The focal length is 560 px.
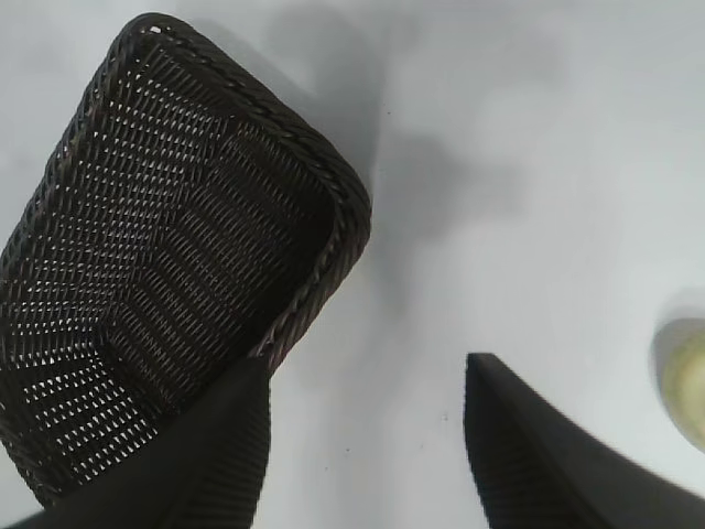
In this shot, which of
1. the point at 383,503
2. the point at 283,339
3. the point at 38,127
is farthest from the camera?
the point at 38,127

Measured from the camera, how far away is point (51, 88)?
1.574ft

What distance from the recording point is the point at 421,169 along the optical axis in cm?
34.3

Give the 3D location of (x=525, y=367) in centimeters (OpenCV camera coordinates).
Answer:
(9.3, 6.4, 31.2)

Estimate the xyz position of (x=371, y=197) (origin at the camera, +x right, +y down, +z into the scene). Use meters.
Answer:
(0.010, -0.034, 0.354)

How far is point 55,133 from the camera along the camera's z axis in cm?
47.4

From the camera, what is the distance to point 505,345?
31.7 centimetres

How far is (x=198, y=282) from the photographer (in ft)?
1.302

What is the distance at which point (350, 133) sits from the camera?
36.4 cm

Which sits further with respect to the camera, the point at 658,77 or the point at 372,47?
the point at 372,47

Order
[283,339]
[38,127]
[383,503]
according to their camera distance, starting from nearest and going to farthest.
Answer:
1. [283,339]
2. [383,503]
3. [38,127]

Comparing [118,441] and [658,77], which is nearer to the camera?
[658,77]

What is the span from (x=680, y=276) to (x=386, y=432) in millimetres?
182

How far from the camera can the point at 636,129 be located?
0.974 ft

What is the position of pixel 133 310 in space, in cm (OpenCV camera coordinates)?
(-15.9, 4.1, 40.6)

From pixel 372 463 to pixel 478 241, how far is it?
14.8 cm

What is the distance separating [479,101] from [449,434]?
19.4cm

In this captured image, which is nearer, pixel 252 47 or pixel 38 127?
pixel 252 47

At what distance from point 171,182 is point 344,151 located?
121 mm

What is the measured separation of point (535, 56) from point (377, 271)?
0.503ft

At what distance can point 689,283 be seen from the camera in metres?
0.283

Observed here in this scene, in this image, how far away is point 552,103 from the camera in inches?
12.37

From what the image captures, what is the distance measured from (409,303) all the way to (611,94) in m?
0.159
